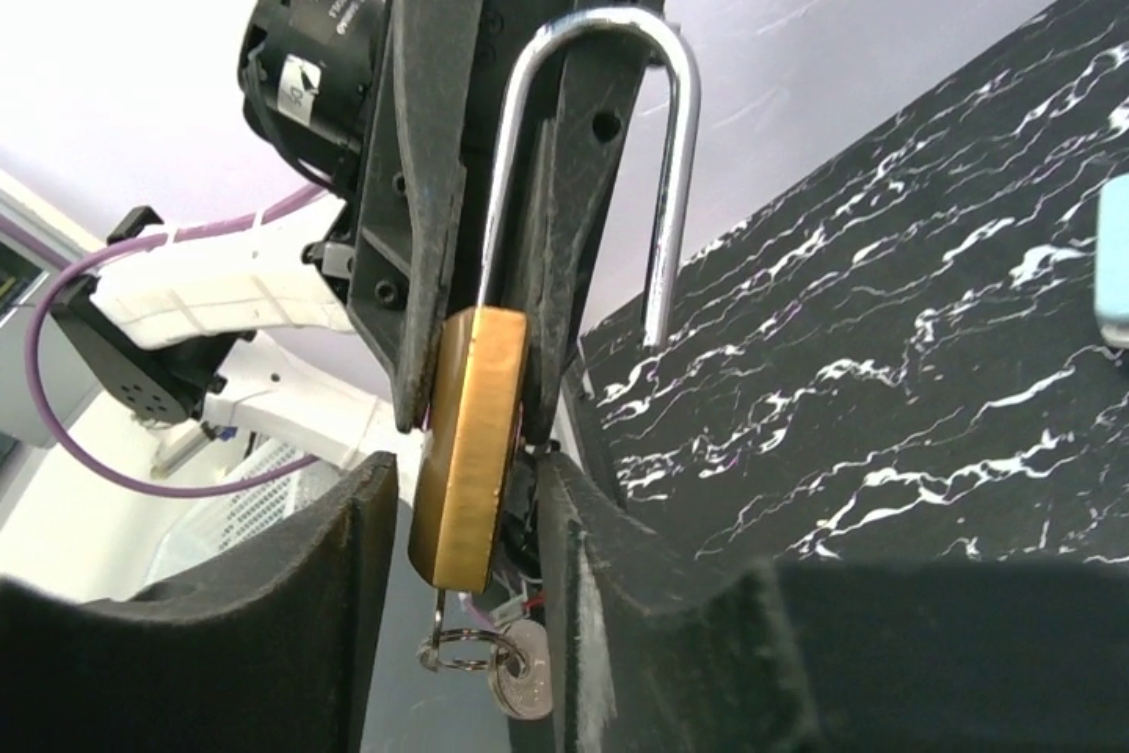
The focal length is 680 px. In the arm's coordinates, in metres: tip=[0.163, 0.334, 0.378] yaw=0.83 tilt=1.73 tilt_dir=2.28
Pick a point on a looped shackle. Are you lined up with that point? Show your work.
Looped shackle: pixel (681, 66)
Where the gripper would land, going straight down: (464, 463)
Gap right in the picture ≈ 0.081 m
Gap up in the picture ≈ 0.062 m
Picture right, in the arm's axes = (cos(yaw), sin(yaw)) = (cos(0.83), sin(0.83)) = (0.675, 0.738)
Picture up, in the arm's axes = (-sin(yaw), cos(yaw)) = (-0.738, 0.675)
Move = gap right × picture right + gap up × picture up = 0.081 × (0.675, 0.738) + 0.062 × (-0.738, 0.675) = (0.009, 0.102) m
New position = tip + move = (0.163, 0.334) + (0.009, 0.102) = (0.172, 0.436) m
Distance to move = √(0.009² + 0.102²) = 0.102 m
Lined up (within 0.02 m)? 0.102 ≥ 0.02, so no
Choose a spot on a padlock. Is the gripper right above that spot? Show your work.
Padlock: pixel (482, 341)
Where the gripper would land, going straight down: (464, 463)
Gap right in the picture ≈ 0.031 m
Gap up in the picture ≈ -0.016 m (as if seen from straight overhead; perspective puts the point's pixel above the landing spot)
Picture right, in the arm's axes = (cos(yaw), sin(yaw)) = (cos(0.83), sin(0.83)) = (0.675, 0.738)
Picture up, in the arm's axes = (-sin(yaw), cos(yaw)) = (-0.738, 0.675)
Move = gap right × picture right + gap up × picture up = 0.031 × (0.675, 0.738) + (-0.016) × (-0.738, 0.675) = (0.033, 0.012) m
New position = tip + move = (0.163, 0.334) + (0.033, 0.012) = (0.196, 0.346) m
Distance to move = √(0.033² + 0.012²) = 0.035 m
Lined up (within 0.02 m)? 0.035 ≥ 0.02, so no
